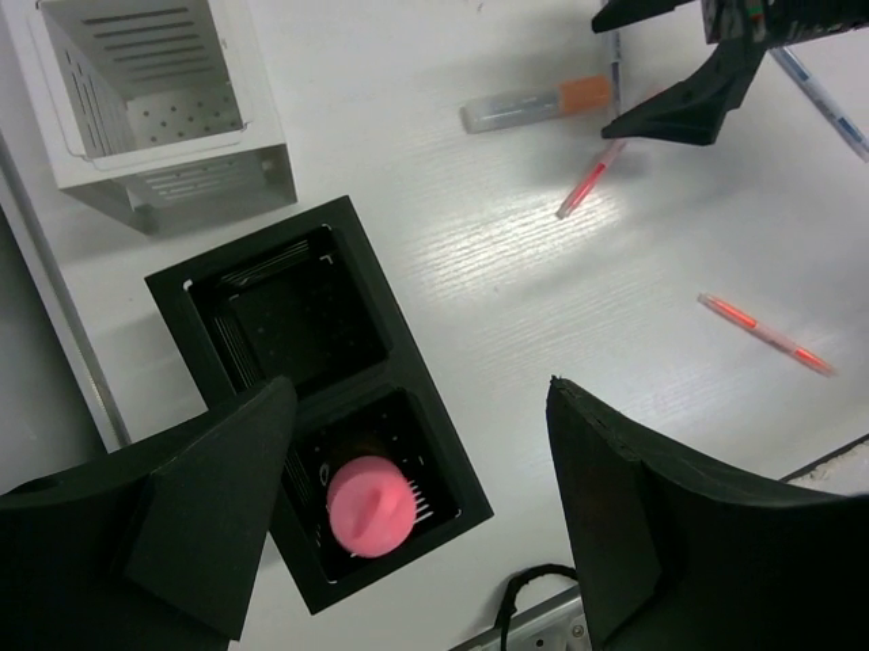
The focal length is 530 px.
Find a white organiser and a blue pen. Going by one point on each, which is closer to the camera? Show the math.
White organiser: at (152, 95), depth ~ 34.9 cm
Blue pen: at (828, 111), depth ~ 48.0 cm
Comparison: 34.9 < 48.0
Answer: white organiser
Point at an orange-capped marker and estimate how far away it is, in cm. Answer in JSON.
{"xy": [723, 308], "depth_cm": 45.7}
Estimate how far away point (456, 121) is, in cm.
41.5
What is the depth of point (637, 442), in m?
0.10
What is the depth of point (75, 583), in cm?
6.2
